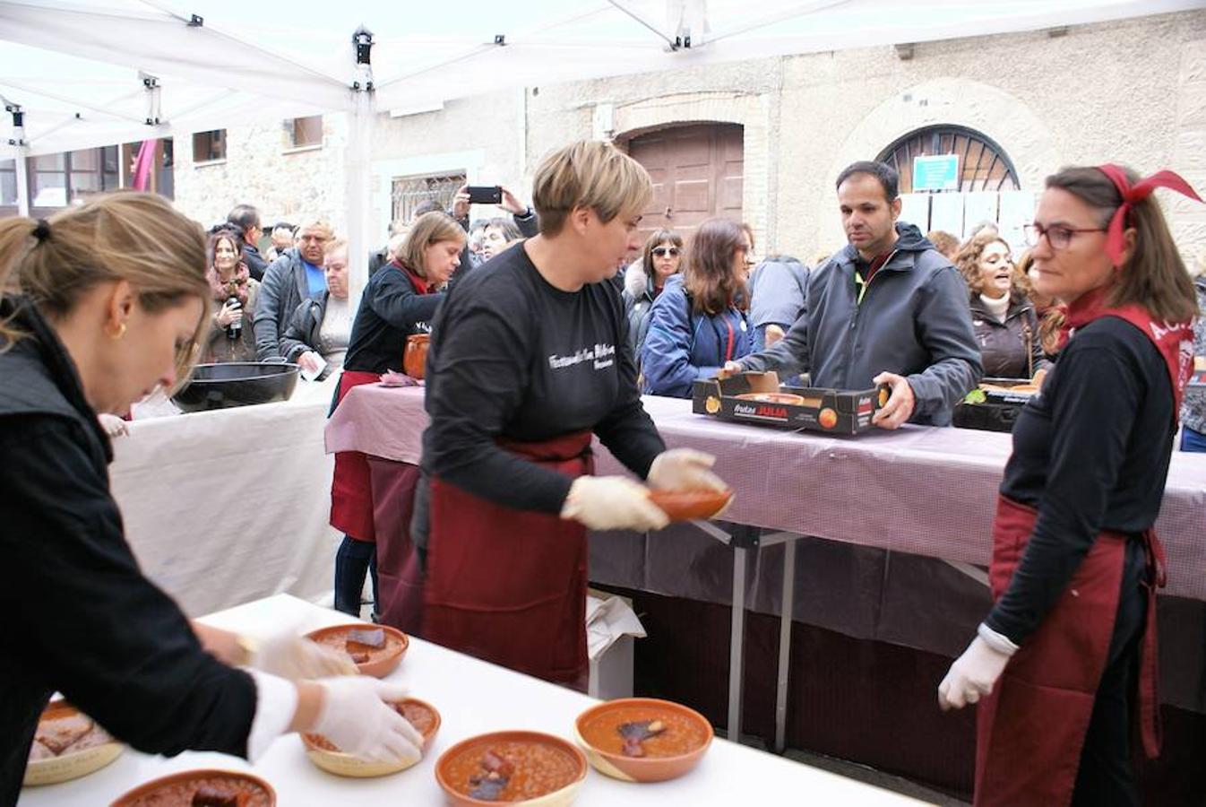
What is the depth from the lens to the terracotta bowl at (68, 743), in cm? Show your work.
Opposite edges: (31, 749), (124, 749)
Actual size parallel to the image plane: about 12.7 cm
Apparent size = 124 - 31 = 93 px
Focal length: about 930 px
Depth = focal length * actual size / apparent size = 930 * 12.7 / 93 = 127.0 cm
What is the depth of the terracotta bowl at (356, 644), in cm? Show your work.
Opposite edges: (306, 634), (404, 657)
Actual size parallel to the image plane: about 17.5 cm
Apparent size = sqrt((404 - 306)^2 + (657 - 634)^2) = 101 px
Depth = focal length * actual size / apparent size = 930 * 17.5 / 101 = 161.1 cm
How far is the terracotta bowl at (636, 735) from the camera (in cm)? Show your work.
Opposite edges: (576, 736), (714, 736)
Actual size parallel to the image plane: about 19.9 cm
Apparent size = 714 - 576 = 138 px
Depth = focal length * actual size / apparent size = 930 * 19.9 / 138 = 134.1 cm
